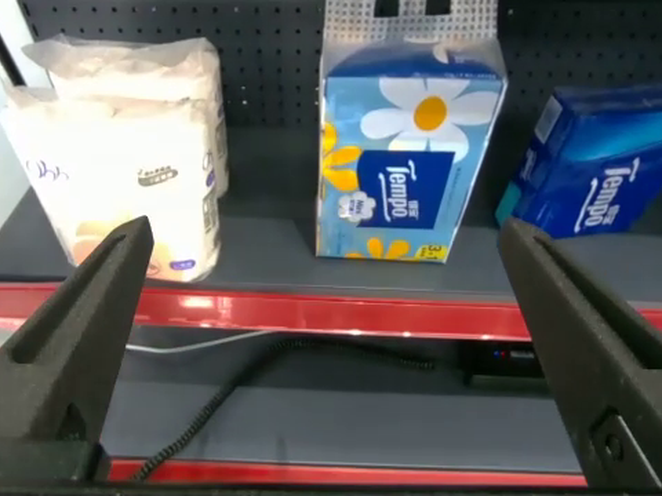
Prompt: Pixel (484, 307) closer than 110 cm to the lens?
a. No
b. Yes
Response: b.

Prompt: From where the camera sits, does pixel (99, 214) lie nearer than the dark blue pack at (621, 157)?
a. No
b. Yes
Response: b.

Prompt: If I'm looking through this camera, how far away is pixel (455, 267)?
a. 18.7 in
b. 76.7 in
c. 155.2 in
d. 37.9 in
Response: a.

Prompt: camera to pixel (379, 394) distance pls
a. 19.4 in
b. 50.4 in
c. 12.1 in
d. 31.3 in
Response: d.

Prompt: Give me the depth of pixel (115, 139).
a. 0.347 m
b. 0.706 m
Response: a.

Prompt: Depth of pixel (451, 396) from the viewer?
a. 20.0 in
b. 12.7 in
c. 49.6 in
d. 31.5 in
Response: d.

